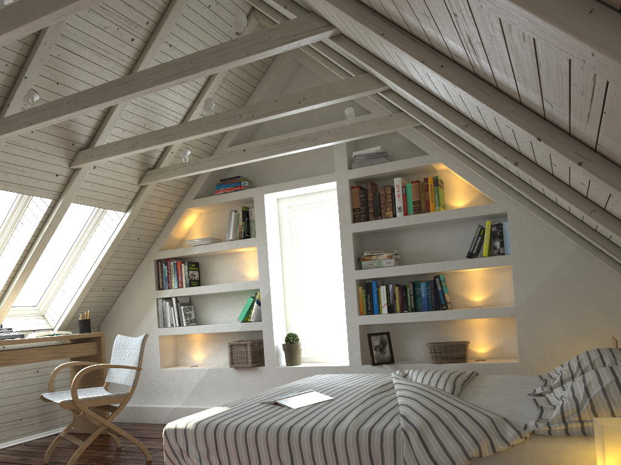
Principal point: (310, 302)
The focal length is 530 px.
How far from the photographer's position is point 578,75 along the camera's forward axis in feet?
2.59

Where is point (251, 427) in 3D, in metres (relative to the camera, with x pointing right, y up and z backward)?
(-0.22, -0.47, -1.98)

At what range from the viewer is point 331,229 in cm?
423

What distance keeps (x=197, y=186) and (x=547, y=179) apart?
10.5ft

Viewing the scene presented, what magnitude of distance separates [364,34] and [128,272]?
3.45m

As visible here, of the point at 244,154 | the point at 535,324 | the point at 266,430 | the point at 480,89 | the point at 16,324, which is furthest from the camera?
the point at 16,324

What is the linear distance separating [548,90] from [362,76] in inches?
68.1

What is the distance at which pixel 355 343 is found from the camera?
3.77 m

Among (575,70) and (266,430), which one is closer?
(575,70)

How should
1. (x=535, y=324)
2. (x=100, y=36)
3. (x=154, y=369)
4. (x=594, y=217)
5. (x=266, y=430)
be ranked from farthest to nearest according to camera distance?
(x=154, y=369)
(x=535, y=324)
(x=100, y=36)
(x=266, y=430)
(x=594, y=217)

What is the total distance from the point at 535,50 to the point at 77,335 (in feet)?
12.6

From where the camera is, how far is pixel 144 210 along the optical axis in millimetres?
4182

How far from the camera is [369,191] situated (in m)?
3.74

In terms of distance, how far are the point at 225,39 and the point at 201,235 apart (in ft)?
5.29

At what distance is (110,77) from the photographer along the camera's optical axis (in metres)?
3.14

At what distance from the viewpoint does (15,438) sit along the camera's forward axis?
4065 mm

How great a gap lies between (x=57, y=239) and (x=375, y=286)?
2.46 meters

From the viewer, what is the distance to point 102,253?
4163mm

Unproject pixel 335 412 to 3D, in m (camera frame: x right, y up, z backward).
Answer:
(0.10, -0.42, -2.04)

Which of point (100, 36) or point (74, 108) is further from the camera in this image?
point (100, 36)

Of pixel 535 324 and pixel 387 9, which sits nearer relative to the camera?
pixel 387 9

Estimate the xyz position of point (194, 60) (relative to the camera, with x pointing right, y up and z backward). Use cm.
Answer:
(-48, 100, -221)

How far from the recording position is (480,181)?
339 centimetres
